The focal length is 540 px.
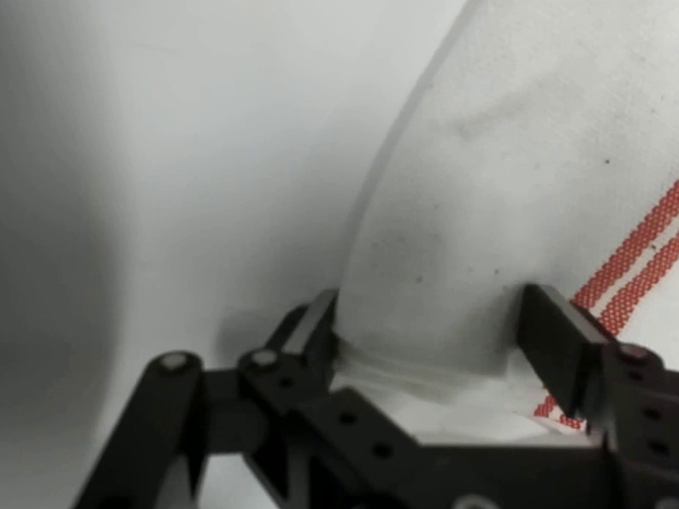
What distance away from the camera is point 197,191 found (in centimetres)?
14.0

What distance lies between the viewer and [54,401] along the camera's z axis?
0.496ft

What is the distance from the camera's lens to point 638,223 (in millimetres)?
154

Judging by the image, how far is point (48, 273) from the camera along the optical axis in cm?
13.8

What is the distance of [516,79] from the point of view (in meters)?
0.135

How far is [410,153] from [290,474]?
81 mm

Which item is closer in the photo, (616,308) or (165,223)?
(165,223)

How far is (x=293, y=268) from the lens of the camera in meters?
0.154

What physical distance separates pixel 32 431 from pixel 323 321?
9.0 centimetres

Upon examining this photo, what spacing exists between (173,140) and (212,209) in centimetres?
2.0

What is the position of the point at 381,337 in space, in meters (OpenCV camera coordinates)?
(0.012, 0.024, 0.154)

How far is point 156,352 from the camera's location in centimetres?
15.4

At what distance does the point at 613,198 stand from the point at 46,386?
16.6 cm

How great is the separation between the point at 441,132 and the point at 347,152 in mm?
25

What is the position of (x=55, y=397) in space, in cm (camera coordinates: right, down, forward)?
(-8.0, 4.0, 15.1)

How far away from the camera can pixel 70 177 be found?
5.15 inches

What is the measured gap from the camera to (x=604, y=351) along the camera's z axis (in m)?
0.129

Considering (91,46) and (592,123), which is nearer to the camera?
(91,46)

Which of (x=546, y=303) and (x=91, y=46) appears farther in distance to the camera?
(x=546, y=303)

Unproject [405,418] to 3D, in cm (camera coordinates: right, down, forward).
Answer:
(2.0, 5.0, 16.5)

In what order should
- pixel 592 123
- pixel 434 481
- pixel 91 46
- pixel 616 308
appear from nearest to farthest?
pixel 434 481
pixel 91 46
pixel 592 123
pixel 616 308

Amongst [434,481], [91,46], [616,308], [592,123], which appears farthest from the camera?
[616,308]

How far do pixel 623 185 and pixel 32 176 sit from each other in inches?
6.03
